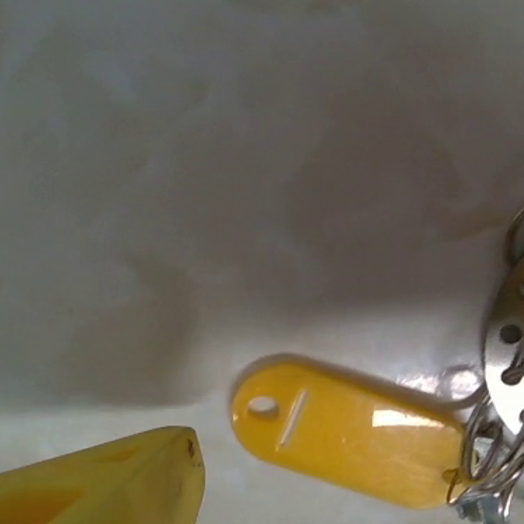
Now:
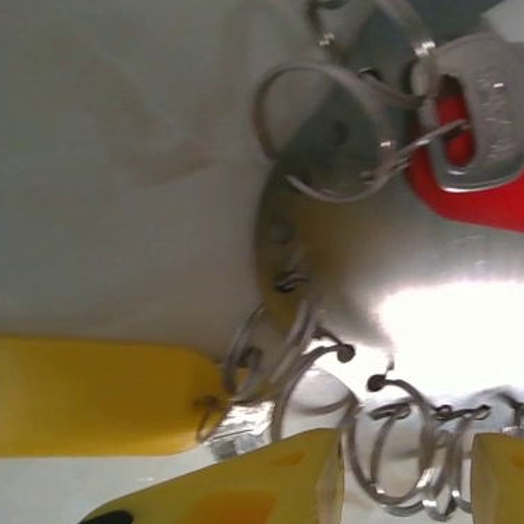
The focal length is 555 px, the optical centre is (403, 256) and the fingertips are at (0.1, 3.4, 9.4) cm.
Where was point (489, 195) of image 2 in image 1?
out of view
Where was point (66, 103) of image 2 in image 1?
[392, 172]
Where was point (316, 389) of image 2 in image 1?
out of view
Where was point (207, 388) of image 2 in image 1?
[453, 460]
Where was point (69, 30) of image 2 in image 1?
[404, 112]
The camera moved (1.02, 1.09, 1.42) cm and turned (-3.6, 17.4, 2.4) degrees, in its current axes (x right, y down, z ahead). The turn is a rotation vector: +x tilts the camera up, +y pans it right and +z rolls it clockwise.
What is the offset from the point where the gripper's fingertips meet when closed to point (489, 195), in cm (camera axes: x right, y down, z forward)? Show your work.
In image 1: out of view, so can't triangulate
Estimated depth ≈ 9.9 cm
Right of the camera = (x − centre x) × depth ÷ focal length = (489 − 403) × 9.9 ÷ 555 = 1.5 cm
Down from the camera = (y − centre y) × depth ÷ focal length = (195 − 256) × 9.9 ÷ 555 = -1.1 cm
Offset = (right, down, depth) − fingertips = (1.5, -1.1, 9.9) − (0.1, 3.4, 9.4) = (1.4, -4.5, 0.5) cm
Between the fingers? no
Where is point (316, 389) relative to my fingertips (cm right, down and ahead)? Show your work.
In image 1: out of view, so can't triangulate
Estimated depth ≈ 10.8 cm
Right of the camera = (x − centre x) × depth ÷ focal length = (316 − 403) × 10.8 ÷ 555 = -1.7 cm
Down from the camera = (y − centre y) × depth ÷ focal length = (389 − 256) × 10.8 ÷ 555 = 2.6 cm
Offset = (right, down, depth) − fingertips = (-1.7, 2.6, 10.8) − (0.1, 3.4, 9.4) = (-1.8, -0.8, 1.4) cm
Between the fingers? no
